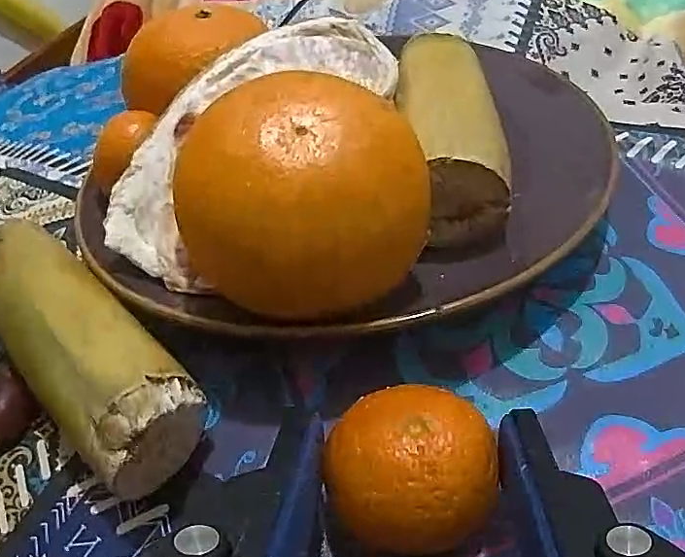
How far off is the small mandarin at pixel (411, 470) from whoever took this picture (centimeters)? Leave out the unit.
10.5
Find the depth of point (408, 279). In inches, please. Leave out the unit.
6.6
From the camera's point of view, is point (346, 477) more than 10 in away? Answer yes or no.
No
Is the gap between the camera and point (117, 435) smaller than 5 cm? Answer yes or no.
No
